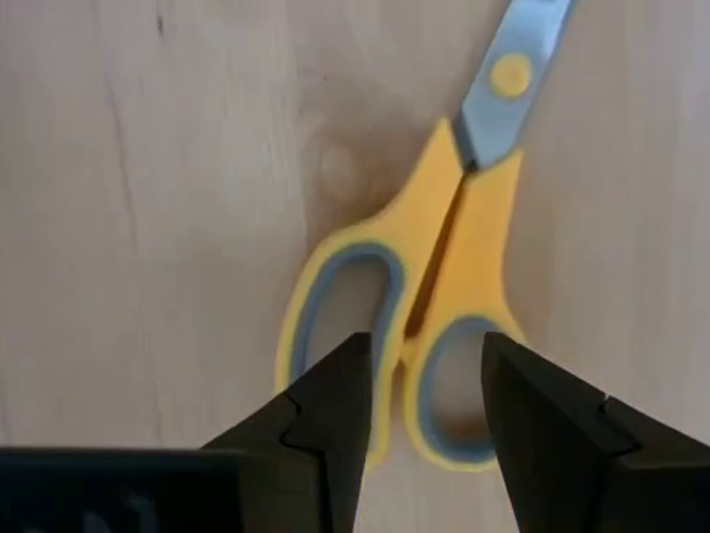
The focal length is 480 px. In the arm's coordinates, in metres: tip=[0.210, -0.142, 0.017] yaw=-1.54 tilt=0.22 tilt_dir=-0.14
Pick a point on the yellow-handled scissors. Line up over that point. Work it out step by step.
Yellow-handled scissors: at (411, 333)
Where the gripper would land: (407, 339)
Error right in the image ≈ 0.002 m
Error up in the image ≈ 0.001 m
Image right, in the arm's axes = (cos(yaw), sin(yaw)) = (cos(-1.54), sin(-1.54)) = (0.031, -1.000)
Image up, in the arm's axes = (-sin(yaw), cos(yaw)) = (1.000, 0.031)
Move = error right · image right + error up · image up = 0.002 · (0.031, -1.000) + 0.001 · (1.000, 0.031) = (0.001, -0.002) m
New position = tip + move = (0.210, -0.142) + (0.001, -0.002) = (0.211, -0.144) m
Distance to move = √(0.001² + (-0.002)²) = 0.002 m
Lined up to begin with (within 0.02 m)? 0.002 < 0.02, so yes
